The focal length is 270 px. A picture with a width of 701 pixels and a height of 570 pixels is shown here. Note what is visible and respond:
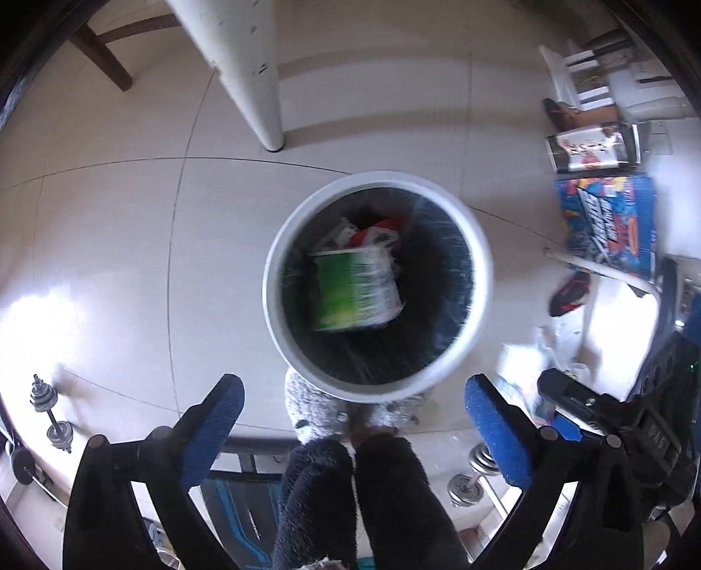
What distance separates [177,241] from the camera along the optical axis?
1.365 feet

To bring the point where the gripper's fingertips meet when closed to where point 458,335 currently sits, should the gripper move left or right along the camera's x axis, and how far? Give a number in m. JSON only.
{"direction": "right", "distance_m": 0.119}

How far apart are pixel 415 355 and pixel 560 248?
23.08 inches

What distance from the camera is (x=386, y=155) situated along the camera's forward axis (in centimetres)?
44.2

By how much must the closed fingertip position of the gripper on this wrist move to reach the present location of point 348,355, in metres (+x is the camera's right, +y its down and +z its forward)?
(-0.004, 0.030, 0.188)

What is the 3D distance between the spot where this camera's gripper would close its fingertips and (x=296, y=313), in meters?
0.168

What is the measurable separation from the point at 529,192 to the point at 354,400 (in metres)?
0.605

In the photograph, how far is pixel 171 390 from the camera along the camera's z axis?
47.8 centimetres

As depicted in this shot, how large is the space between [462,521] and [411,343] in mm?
1056

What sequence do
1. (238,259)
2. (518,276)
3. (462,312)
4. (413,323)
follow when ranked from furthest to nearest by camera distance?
(518,276)
(238,259)
(413,323)
(462,312)

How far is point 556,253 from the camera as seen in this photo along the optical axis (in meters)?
0.521

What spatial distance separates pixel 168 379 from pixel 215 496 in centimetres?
30.5

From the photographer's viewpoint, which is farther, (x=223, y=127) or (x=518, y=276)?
(x=518, y=276)

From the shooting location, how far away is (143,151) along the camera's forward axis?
356 mm

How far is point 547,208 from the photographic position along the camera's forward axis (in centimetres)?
52.5

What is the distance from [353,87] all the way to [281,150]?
0.627 feet

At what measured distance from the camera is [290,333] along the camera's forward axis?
0.822ft

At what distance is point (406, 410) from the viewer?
483mm

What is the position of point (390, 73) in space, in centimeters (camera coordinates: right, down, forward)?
(7.8, -46.1, 39.8)

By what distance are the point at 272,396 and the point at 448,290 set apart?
402 mm

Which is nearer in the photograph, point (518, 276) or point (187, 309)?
point (187, 309)

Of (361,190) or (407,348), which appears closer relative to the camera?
(361,190)

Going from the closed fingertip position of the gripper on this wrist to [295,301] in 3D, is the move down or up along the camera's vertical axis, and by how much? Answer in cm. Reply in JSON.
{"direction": "up", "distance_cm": 3.5}

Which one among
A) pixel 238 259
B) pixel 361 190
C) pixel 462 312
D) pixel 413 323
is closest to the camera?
pixel 361 190

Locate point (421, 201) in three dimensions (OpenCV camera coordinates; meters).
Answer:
(0.068, -0.098, 0.247)

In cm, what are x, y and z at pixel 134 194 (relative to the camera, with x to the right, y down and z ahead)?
(-43.0, -21.2, 37.4)

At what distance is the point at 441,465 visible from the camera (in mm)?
659
